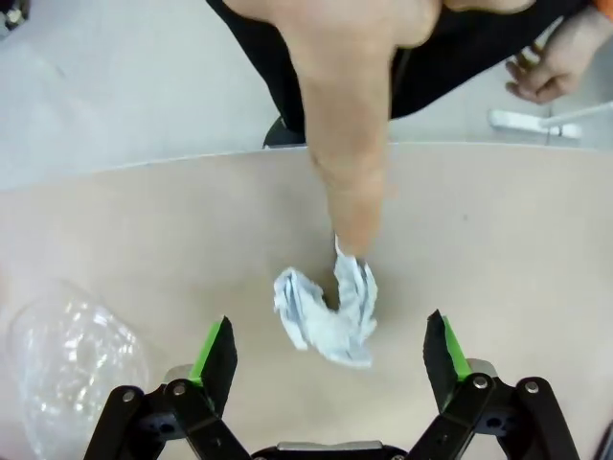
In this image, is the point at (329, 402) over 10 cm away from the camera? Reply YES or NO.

YES.

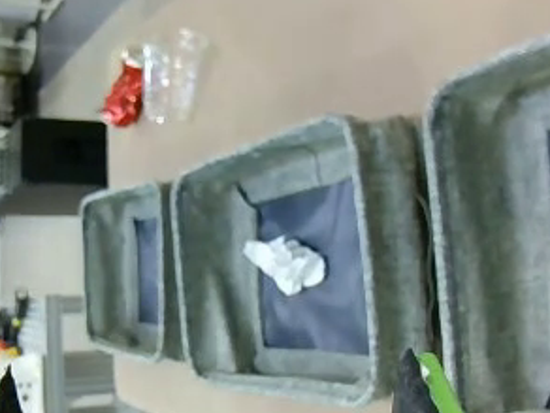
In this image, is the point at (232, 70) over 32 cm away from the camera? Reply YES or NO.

YES.

